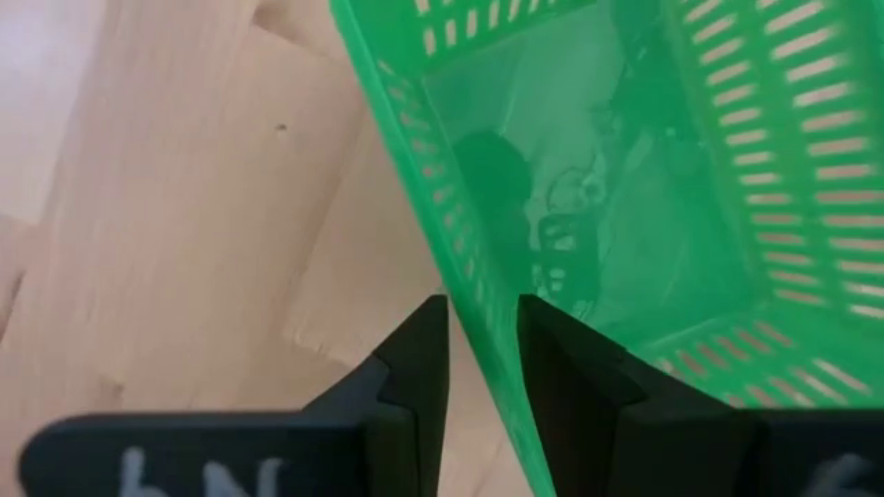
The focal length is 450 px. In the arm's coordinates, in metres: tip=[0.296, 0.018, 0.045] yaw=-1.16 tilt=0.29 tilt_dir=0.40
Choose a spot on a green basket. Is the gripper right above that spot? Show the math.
Green basket: at (633, 138)
Where the gripper would land: (485, 325)
Offset right in the image: about 0.055 m
Offset up in the image: about 0.054 m
Image right, in the arm's axes = (cos(yaw), sin(yaw)) = (cos(-1.16), sin(-1.16)) = (0.399, -0.917)
Image up, in the arm's axes = (-sin(yaw), cos(yaw)) = (0.917, 0.399)
Move = offset right * image right + offset up * image up = 0.055 * (0.399, -0.917) + 0.054 * (0.917, 0.399) = (0.071, -0.029) m
New position = tip + move = (0.296, 0.018) + (0.071, -0.029) = (0.367, -0.011) m
Length of the move = sqrt(0.071^2 + (-0.029)^2) = 0.077 m
Lined up (within 0.02 m)? 0.077 >= 0.02, so no
